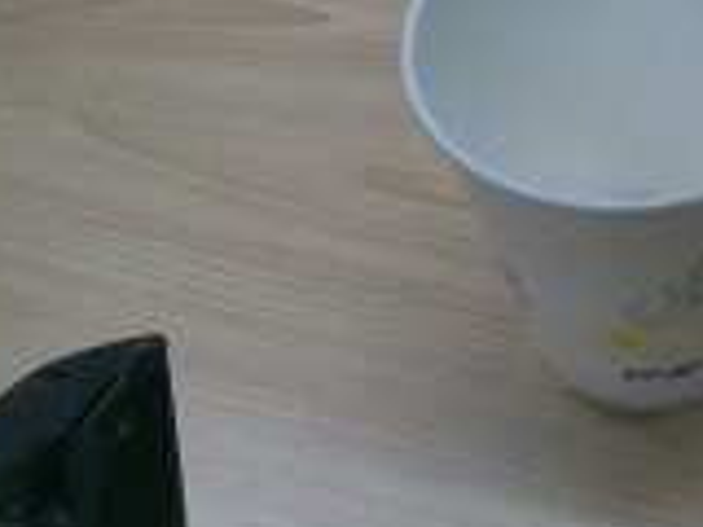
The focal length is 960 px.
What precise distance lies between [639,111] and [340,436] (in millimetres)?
92

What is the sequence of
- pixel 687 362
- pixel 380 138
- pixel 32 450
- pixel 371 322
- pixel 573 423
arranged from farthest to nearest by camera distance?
1. pixel 380 138
2. pixel 371 322
3. pixel 573 423
4. pixel 687 362
5. pixel 32 450

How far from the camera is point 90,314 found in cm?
24.6

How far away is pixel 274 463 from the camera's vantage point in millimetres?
208

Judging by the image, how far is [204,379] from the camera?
0.225 meters

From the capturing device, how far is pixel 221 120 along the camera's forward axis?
272mm

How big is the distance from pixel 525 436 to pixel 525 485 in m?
0.011

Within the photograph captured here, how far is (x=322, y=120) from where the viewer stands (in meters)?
0.262

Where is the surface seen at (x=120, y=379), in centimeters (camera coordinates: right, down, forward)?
(-1.9, 1.0, 8.5)

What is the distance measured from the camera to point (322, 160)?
0.253 metres

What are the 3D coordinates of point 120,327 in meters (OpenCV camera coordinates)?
(-0.054, 0.016, 0.241)

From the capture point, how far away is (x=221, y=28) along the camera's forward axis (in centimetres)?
29.5

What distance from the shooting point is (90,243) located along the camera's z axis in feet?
0.852

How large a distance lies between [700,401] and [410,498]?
0.063 m

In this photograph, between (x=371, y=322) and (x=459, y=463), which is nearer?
(x=459, y=463)

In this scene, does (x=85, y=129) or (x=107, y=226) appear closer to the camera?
(x=107, y=226)

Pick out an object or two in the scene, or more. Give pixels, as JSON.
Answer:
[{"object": "single white paper cup", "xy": [643, 138]}]

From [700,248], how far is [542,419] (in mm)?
73
